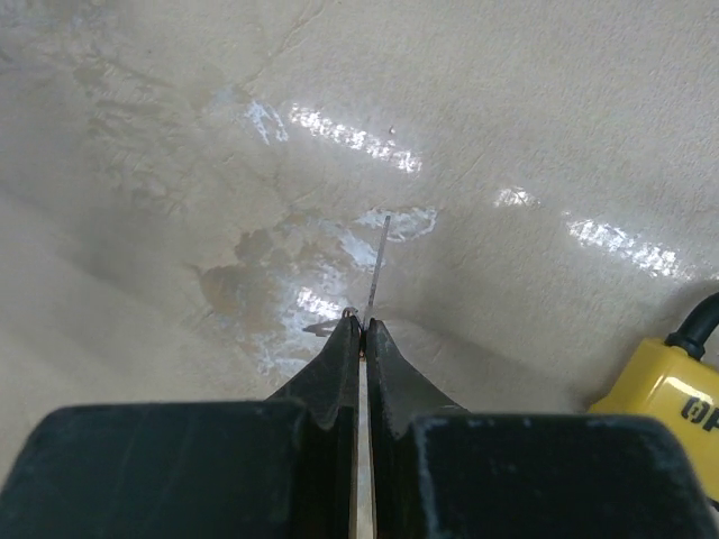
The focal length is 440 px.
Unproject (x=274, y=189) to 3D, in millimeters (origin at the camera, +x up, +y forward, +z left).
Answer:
(38, 194, 41)

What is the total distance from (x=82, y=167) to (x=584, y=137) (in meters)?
0.24

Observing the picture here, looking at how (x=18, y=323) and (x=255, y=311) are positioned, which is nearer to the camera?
(x=255, y=311)

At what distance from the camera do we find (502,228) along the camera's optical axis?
0.17 m

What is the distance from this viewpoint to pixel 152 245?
21.8 centimetres

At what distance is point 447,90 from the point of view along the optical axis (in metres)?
0.17

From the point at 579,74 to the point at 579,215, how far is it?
4.9cm

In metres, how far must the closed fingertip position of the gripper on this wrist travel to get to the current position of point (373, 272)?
0.04

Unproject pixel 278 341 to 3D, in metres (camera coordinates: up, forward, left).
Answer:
(-0.030, 0.200, 0.041)

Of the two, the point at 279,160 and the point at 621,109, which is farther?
the point at 279,160

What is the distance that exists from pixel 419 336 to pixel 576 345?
0.06 meters

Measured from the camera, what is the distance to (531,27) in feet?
0.51

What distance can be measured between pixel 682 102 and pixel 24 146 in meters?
0.31

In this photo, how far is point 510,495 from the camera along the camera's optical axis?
0.03 meters

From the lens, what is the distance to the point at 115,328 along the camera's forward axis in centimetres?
23.1

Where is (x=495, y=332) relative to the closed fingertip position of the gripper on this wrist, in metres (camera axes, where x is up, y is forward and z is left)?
(-0.004, 0.020, -0.050)

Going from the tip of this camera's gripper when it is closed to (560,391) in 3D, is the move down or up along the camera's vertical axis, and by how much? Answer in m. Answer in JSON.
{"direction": "down", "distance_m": 0.025}

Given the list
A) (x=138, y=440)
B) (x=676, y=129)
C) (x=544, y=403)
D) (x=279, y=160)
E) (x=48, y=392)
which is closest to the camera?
(x=138, y=440)

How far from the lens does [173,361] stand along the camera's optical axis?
0.723 feet

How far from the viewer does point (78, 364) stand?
0.793 feet

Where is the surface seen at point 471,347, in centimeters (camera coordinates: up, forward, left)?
(-2.8, 17.3, -4.0)

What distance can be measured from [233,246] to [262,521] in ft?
0.60

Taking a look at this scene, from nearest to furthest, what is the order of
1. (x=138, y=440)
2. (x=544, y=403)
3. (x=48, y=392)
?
(x=138, y=440)
(x=544, y=403)
(x=48, y=392)

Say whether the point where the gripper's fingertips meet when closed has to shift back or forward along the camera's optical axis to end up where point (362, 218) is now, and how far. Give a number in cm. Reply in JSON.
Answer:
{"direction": "forward", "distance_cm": 3.3}

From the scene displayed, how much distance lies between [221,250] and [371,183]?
3.08 inches

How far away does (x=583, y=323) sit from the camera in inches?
6.27

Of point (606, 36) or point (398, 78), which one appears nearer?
point (606, 36)
